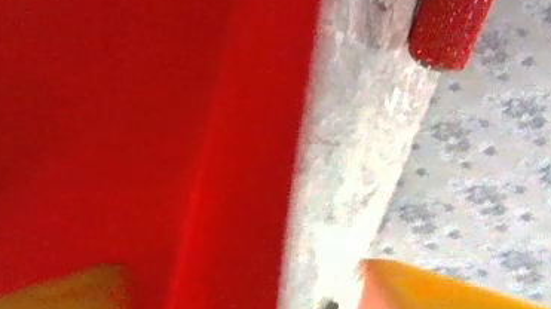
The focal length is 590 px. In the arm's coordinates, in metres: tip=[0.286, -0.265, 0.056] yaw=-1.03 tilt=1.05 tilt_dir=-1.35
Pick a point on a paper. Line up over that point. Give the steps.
Paper: pixel (20, 88)
Spot straight below the gripper: (79, 200)
Offset right in the image: about -0.002 m
Offset up in the image: about 0.028 m
Image right, in the arm's axes = (cos(yaw), sin(yaw)) = (cos(-1.03), sin(-1.03)) = (0.515, -0.857)
Image up, in the arm's axes = (-sin(yaw), cos(yaw)) = (0.857, 0.515)
Move = offset right * image right + offset up * image up = -0.002 * (0.515, -0.857) + 0.028 * (0.857, 0.515) = (0.023, 0.016) m
Goal = tip + move = (0.286, -0.265) + (0.023, 0.016) = (0.309, -0.249) m
Distance to move = sqrt(0.023^2 + 0.016^2) = 0.028 m
Lined up already (within 0.02 m)? 0.028 >= 0.02, so no
